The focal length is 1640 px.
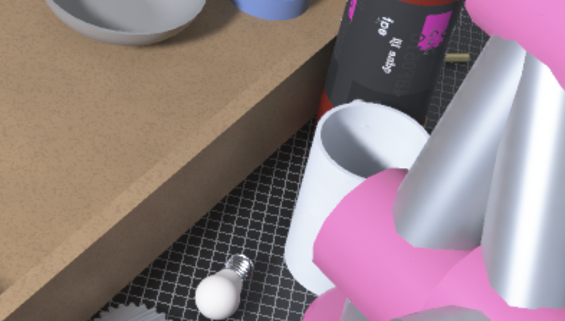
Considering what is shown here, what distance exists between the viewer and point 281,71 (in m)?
1.110

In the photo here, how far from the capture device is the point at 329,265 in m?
0.954

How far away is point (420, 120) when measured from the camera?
3.780 ft

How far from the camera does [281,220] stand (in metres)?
1.113

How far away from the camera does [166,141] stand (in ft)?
3.756

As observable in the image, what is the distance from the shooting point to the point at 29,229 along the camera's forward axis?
1059mm
